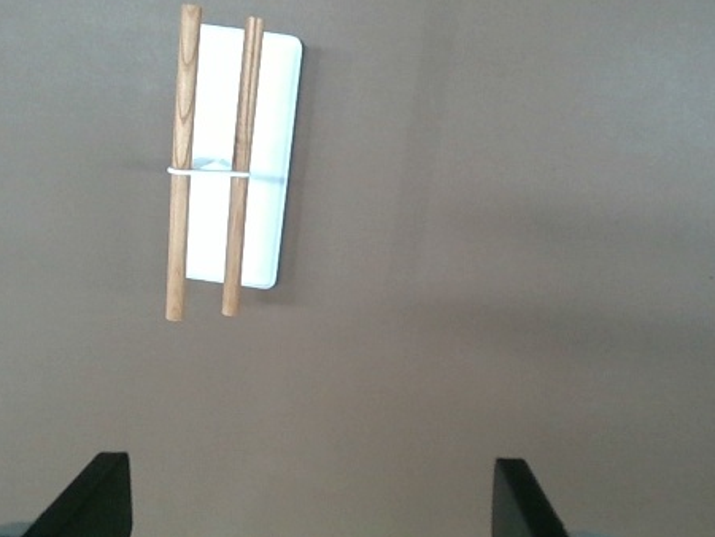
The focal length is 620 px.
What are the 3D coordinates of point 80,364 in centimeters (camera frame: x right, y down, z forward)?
(-28.5, 9.9, 62.8)

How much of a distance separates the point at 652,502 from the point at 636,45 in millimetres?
460

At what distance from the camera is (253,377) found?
2.058ft

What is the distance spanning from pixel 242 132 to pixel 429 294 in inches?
9.52

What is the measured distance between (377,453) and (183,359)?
222mm

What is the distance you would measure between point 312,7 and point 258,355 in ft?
1.10

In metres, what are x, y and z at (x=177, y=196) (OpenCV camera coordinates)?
(-0.137, -0.055, 0.467)

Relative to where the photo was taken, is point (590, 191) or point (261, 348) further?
point (261, 348)

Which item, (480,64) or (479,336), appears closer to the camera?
(480,64)

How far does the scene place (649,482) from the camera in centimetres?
64.1

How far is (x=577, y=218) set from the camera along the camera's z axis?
23.11 inches

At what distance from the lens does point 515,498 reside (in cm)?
13.0

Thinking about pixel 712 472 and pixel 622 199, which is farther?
pixel 712 472

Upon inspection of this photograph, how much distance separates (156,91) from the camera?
56.9 centimetres

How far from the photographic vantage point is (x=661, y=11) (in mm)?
546

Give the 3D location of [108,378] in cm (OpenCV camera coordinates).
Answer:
(-25.6, 11.4, 63.1)

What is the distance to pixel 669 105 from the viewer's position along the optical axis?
0.56m

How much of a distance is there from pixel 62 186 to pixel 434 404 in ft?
1.40

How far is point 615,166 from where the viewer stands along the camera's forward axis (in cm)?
57.6

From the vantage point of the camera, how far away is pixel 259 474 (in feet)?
2.13

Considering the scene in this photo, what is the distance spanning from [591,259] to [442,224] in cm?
14.9
